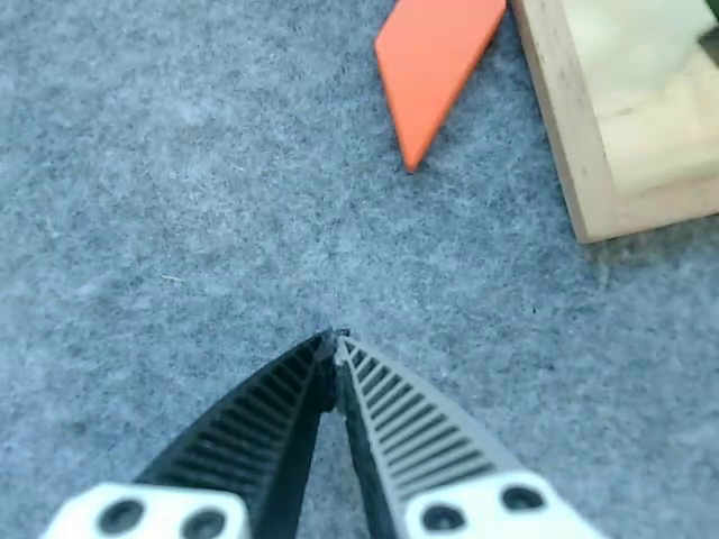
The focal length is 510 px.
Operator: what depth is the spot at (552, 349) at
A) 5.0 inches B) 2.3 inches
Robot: A
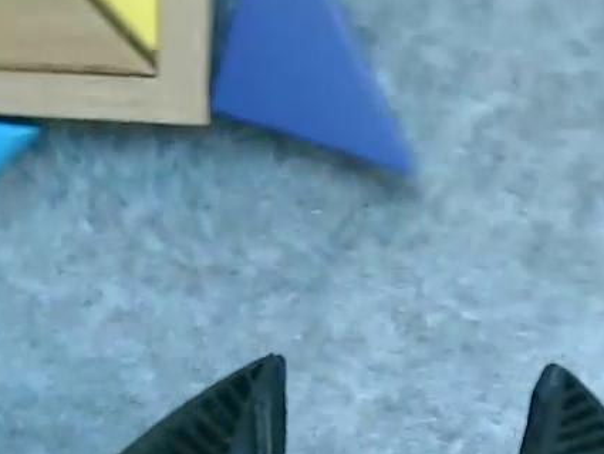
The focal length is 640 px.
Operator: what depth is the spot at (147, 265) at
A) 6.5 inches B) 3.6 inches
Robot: A
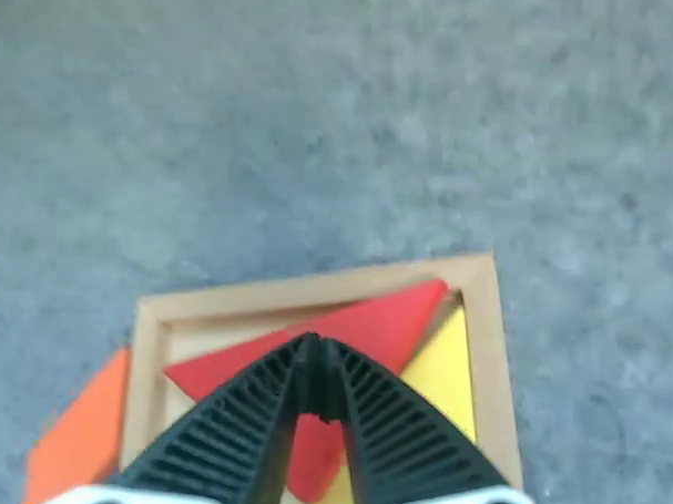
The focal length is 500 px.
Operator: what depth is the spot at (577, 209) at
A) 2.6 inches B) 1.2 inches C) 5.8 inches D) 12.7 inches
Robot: C
